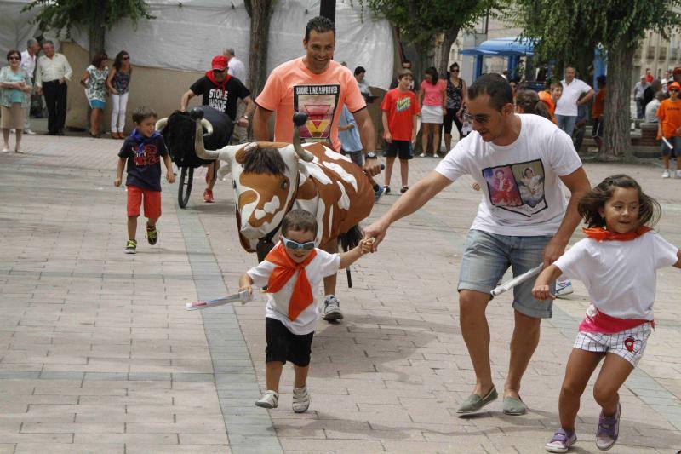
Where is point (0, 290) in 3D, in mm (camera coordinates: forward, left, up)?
(8344, 2505, -464)

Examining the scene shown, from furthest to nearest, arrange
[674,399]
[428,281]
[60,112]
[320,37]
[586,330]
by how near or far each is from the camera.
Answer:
[60,112], [428,281], [320,37], [674,399], [586,330]

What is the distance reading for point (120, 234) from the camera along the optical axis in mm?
11344

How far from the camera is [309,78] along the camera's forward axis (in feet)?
25.5

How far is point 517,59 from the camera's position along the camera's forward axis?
1576 inches

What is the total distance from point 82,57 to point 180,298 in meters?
16.2

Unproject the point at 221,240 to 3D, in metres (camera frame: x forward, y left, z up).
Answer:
(11.30, 1.18, -0.14)

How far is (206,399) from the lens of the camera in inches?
233

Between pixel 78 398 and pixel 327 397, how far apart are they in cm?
130

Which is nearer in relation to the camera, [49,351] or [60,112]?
[49,351]

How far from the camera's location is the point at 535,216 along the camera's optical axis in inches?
229

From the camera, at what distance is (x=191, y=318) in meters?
7.81

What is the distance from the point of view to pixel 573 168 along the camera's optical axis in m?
5.64

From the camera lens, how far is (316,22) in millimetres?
7695

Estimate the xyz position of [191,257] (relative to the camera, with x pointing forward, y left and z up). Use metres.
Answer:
(10.22, 1.35, -0.28)

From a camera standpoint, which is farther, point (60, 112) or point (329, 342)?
point (60, 112)

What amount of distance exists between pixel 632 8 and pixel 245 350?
1729 cm

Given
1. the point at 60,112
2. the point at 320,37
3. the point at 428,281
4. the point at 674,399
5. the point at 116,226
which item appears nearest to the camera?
the point at 674,399

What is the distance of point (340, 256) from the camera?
573cm

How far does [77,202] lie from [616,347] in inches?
373

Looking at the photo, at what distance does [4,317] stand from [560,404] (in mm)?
3939

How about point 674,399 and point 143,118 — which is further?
point 143,118

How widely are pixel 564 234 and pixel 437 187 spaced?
0.71m
